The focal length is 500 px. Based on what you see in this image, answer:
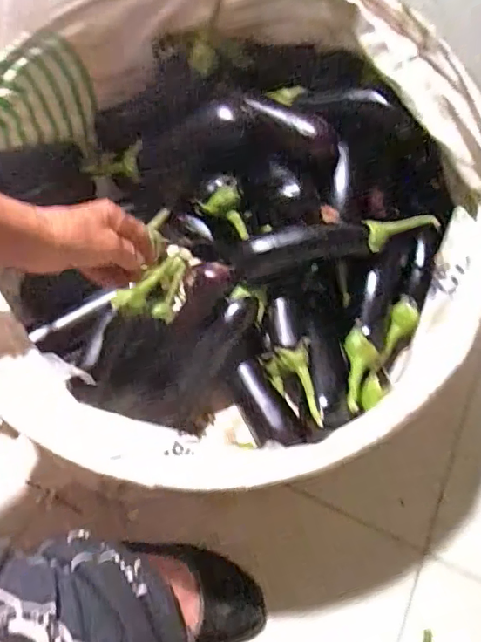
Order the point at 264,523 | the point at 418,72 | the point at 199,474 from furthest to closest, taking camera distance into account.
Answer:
the point at 264,523, the point at 418,72, the point at 199,474

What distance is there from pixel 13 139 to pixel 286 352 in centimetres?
43.1

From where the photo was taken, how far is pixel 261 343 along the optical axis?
24.14 inches

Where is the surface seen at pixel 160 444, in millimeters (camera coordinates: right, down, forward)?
(-69, 106, 429)

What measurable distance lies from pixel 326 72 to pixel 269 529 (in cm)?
56.9

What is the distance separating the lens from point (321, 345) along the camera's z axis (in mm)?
643

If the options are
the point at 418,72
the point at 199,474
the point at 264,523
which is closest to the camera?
the point at 199,474

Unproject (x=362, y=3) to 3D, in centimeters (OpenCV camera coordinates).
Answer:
(13.2, -34.4, 54.2)

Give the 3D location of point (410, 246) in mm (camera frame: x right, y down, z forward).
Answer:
(213, -93, 625)

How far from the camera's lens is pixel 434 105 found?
1.743 feet

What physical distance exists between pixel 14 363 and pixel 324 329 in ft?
1.21

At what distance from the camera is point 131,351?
1.991 ft

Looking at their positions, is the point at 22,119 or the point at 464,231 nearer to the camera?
the point at 464,231

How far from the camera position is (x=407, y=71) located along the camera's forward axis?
0.54 meters

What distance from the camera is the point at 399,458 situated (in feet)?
1.99

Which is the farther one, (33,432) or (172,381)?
(172,381)

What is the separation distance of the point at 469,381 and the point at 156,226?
0.46 meters

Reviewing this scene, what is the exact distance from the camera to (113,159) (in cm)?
69.0

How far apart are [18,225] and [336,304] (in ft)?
1.26

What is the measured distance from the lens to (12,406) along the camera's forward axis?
0.42 metres

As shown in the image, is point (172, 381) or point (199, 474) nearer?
point (199, 474)

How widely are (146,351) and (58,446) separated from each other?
0.21 m

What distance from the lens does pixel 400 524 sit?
0.58m
